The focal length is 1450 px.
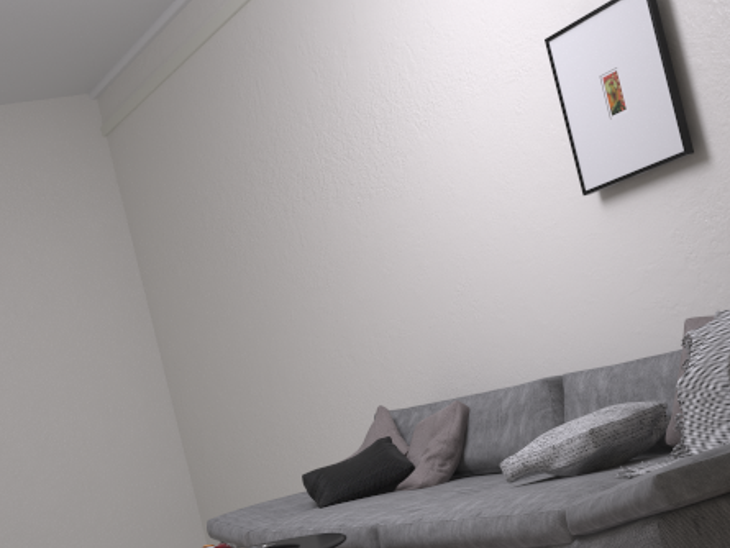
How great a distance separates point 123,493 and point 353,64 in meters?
3.79

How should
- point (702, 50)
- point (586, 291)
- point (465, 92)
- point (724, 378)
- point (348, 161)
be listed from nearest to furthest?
point (724, 378) → point (702, 50) → point (586, 291) → point (465, 92) → point (348, 161)

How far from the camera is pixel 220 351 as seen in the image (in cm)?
859

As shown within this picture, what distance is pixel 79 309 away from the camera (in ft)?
30.6

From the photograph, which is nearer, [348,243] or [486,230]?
[486,230]

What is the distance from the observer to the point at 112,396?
9303 mm

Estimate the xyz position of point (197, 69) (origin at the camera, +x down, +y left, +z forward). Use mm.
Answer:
(-1124, 929, 8144)

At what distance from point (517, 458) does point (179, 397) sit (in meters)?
5.17

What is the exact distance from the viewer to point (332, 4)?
22.0 ft

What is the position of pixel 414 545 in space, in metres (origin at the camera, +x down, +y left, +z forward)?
(0.84, -0.15, 4.45)

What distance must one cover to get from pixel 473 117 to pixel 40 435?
4.34 metres

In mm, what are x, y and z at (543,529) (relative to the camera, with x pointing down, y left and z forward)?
(676, -474, 3820)

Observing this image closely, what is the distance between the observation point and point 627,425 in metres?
4.34

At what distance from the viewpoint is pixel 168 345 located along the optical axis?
9341 mm

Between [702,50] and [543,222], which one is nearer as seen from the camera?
[702,50]

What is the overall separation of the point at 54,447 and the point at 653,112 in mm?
5377

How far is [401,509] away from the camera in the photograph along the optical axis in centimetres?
490

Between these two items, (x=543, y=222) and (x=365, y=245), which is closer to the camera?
(x=543, y=222)

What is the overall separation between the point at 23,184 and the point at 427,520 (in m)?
5.59

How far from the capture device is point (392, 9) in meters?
6.26

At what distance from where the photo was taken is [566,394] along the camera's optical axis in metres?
5.09

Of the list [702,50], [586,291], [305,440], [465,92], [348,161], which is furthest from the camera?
[305,440]

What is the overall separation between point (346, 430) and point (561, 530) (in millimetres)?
3623
